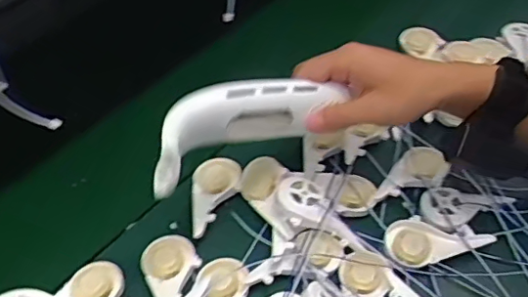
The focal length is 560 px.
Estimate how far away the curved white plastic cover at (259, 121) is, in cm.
42.1
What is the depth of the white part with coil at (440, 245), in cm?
49.5
